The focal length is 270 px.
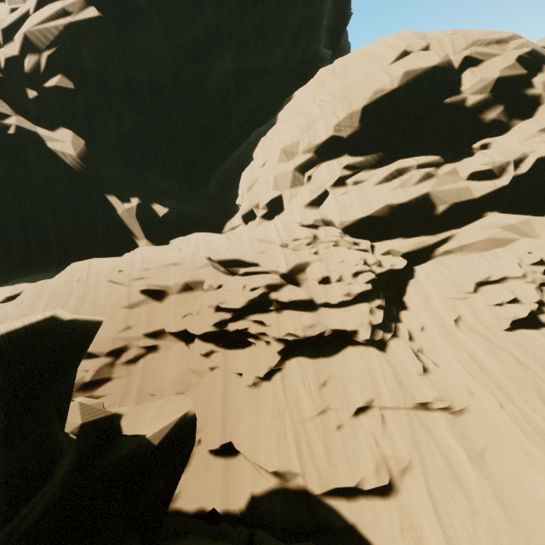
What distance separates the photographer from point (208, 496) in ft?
25.1

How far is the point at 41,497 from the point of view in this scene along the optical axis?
252 cm

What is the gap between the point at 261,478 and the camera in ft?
23.9

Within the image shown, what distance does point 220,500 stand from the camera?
7.45m

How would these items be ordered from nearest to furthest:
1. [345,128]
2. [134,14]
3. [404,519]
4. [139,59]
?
[404,519] < [345,128] < [134,14] < [139,59]

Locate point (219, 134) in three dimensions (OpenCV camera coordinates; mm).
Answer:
(-4926, -12806, 25219)

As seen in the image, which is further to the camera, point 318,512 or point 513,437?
point 513,437

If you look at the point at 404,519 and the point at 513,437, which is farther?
the point at 513,437

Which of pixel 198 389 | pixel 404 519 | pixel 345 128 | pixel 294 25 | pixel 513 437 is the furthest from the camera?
pixel 294 25

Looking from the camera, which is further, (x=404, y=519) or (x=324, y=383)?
(x=324, y=383)

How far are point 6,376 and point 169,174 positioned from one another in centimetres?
2471

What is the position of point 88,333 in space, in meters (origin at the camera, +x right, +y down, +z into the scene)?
(-1.41, 0.47, 2.10)

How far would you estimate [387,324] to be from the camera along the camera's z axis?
33.2 ft

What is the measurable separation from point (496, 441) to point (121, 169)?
25464mm

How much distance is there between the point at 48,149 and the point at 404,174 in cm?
2230

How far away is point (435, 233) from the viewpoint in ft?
43.0

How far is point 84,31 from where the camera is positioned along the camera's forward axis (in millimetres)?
18797

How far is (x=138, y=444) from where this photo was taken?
445 centimetres

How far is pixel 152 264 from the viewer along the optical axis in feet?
41.2

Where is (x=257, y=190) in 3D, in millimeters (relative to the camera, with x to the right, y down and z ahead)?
(-925, -5103, 16922)

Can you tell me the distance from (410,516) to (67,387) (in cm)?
822

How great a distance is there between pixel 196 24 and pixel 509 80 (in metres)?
21.9

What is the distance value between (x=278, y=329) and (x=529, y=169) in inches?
566
